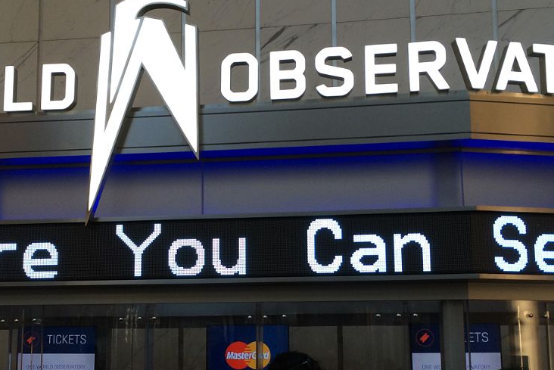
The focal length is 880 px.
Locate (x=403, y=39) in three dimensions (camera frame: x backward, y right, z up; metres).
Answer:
(-10.41, 1.46, 1.69)

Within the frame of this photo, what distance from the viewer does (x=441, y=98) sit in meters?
6.85

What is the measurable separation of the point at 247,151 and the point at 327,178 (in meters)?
0.70

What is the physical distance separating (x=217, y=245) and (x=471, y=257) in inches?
74.5

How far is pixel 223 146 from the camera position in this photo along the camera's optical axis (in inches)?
276

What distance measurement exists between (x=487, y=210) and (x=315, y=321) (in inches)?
62.5

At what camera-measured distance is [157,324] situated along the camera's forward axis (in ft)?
23.4

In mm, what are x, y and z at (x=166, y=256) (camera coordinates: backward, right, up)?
(-6791, -853, -557)

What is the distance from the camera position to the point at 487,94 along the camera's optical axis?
687 cm

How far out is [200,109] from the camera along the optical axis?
7.06 m

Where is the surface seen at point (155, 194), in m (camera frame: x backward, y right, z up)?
(-7.32, -1.01, -0.08)

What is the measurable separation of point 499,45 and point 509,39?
0.50 feet

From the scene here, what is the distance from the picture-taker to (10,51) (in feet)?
36.2

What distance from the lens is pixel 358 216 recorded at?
671 centimetres

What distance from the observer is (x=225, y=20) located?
35.3 feet

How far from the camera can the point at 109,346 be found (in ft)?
23.6

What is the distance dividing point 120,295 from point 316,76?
455 cm

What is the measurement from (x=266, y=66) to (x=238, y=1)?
0.94 metres
